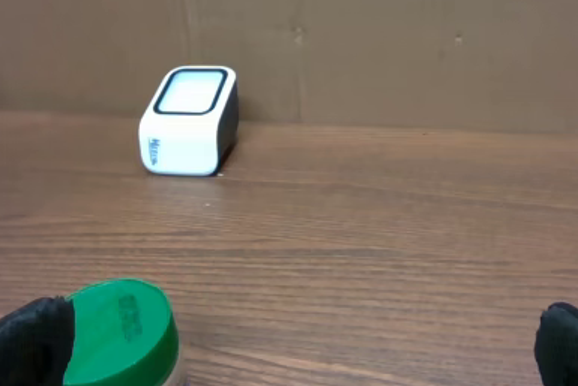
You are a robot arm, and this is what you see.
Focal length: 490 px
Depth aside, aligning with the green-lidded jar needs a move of 8.0 cm to the left and 11.0 cm down.
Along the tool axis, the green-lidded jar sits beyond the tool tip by 7.9 cm.
